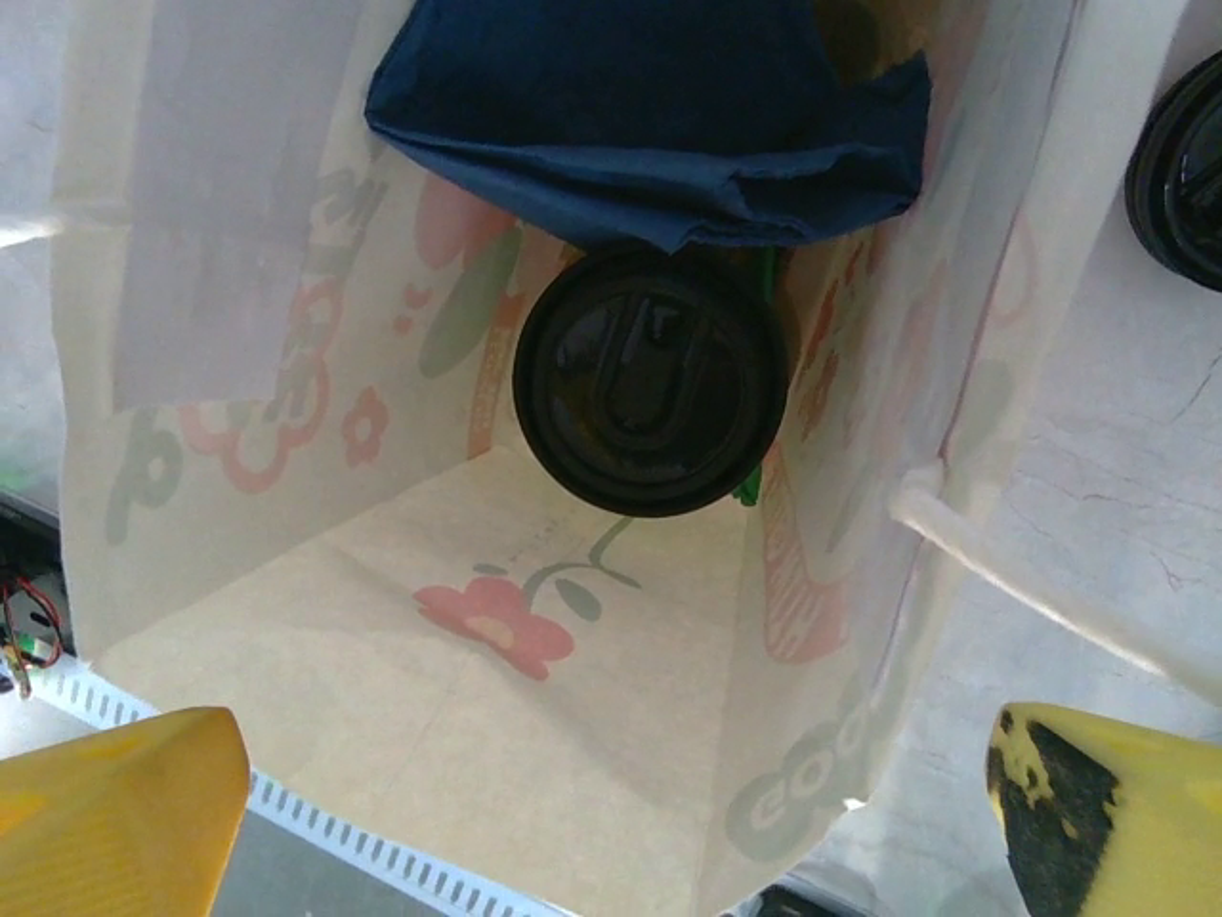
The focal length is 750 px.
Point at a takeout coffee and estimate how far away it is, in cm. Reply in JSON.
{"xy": [650, 379], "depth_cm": 23.3}
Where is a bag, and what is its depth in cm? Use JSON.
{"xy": [382, 631], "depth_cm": 15.8}
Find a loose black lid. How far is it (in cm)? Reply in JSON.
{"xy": [1188, 172], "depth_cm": 27.7}
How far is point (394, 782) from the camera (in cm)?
12.7
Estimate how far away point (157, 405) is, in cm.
12.8
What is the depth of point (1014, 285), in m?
0.089
